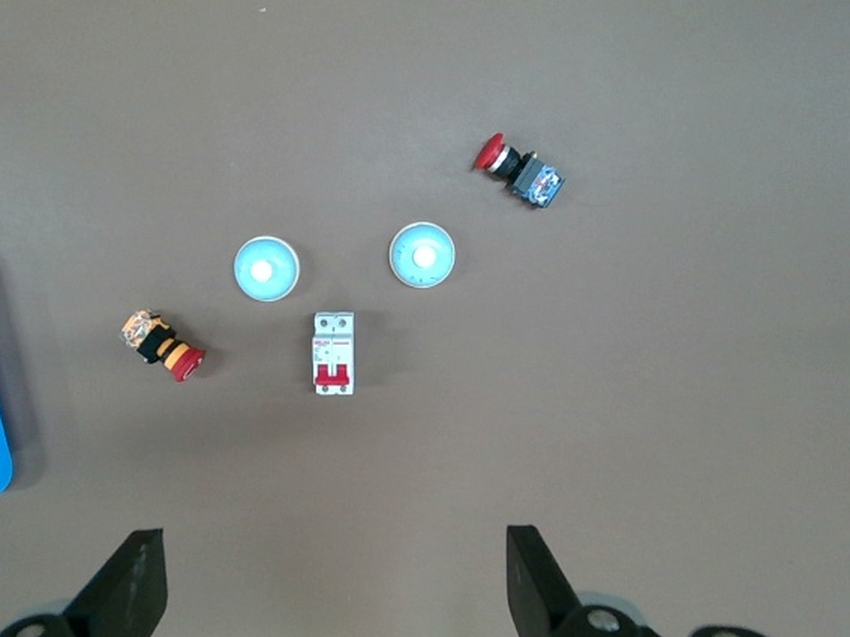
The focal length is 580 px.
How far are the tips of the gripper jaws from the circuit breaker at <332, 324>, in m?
0.390 m

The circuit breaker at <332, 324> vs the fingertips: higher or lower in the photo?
higher

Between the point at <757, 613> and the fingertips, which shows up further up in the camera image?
the fingertips

